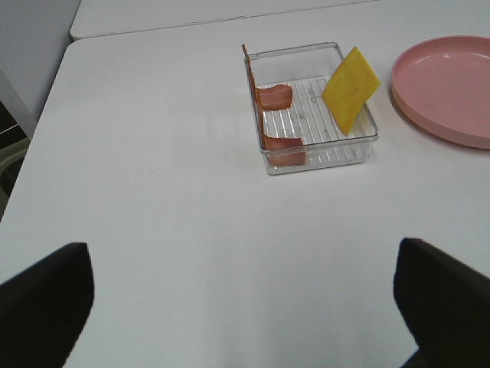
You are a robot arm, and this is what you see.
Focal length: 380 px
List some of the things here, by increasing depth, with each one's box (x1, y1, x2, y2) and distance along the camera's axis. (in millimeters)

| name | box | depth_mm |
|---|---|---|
| yellow sponge | [322, 47, 381, 135] | 469 |
| brown sausage piece | [263, 134, 306, 166] | 472 |
| pink plate | [391, 36, 490, 149] | 525 |
| brown sausage piece | [256, 84, 292, 110] | 538 |

